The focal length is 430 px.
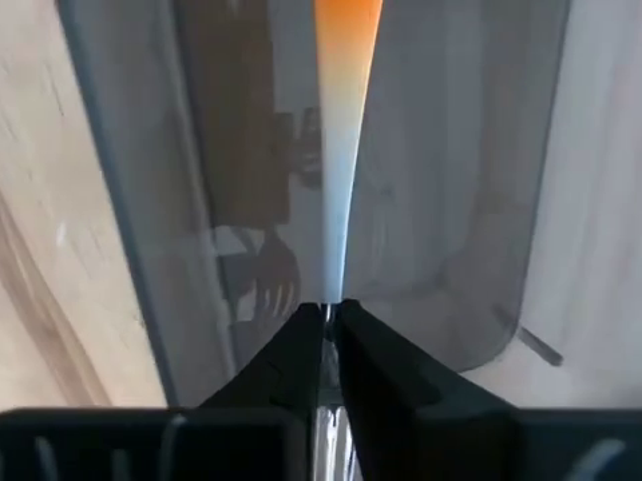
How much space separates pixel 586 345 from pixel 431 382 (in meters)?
0.189

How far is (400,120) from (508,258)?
0.254 feet

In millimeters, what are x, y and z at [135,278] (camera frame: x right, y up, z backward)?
(-61, -13, -140)

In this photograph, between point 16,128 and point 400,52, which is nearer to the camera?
point 16,128

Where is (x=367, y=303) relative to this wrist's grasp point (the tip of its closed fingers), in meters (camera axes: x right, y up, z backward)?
(0.015, -0.006, -0.061)

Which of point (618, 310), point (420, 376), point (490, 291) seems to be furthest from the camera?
point (618, 310)

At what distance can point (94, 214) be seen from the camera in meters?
0.128

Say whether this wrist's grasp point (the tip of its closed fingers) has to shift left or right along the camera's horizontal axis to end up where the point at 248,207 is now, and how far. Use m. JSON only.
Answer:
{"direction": "left", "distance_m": 0.027}

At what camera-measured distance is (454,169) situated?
15.7 centimetres

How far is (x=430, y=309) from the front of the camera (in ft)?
0.592

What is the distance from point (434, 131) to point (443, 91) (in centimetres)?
1.3

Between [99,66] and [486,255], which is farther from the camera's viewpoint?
[486,255]

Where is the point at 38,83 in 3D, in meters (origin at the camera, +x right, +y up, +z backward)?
(-0.076, 0.042, -0.111)

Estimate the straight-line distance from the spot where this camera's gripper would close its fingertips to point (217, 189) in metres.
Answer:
0.056

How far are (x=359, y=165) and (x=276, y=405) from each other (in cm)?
10.1

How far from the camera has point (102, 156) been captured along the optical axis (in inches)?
4.81

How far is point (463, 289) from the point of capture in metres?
0.181

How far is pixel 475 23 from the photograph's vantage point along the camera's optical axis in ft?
0.452

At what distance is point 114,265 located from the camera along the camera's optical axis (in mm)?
136

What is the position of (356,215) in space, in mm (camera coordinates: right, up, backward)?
(12, 9, -153)

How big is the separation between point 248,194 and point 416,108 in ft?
0.201

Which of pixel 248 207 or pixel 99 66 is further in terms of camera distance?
pixel 248 207

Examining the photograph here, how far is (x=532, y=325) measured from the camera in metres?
0.201

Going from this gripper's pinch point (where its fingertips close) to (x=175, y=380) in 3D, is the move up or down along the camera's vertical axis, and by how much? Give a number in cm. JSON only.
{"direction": "down", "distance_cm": 3.4}

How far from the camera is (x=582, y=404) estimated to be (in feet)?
0.776

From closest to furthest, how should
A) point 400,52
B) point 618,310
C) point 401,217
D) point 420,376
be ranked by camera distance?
point 420,376 → point 400,52 → point 401,217 → point 618,310

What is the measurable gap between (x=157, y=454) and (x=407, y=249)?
13.8cm
